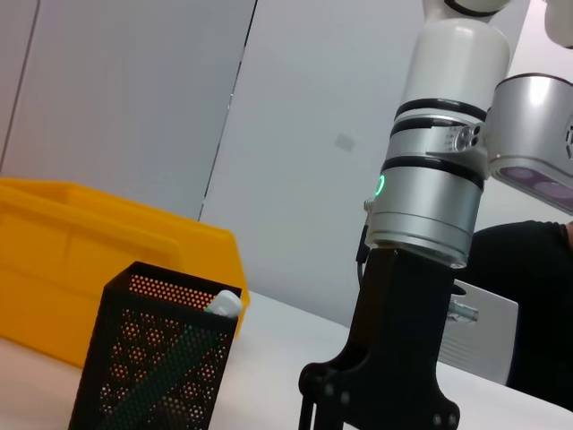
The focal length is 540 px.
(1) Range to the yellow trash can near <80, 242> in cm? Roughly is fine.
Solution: About 42 cm.
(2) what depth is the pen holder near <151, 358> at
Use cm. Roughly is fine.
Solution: About 28 cm.
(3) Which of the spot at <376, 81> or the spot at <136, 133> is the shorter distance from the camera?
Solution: The spot at <136, 133>.
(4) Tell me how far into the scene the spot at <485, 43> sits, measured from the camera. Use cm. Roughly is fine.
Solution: About 32 cm.
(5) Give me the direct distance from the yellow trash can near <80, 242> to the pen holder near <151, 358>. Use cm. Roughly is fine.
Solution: About 17 cm.
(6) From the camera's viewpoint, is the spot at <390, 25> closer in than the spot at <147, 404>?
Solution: No.
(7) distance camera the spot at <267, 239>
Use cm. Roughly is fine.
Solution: About 88 cm.
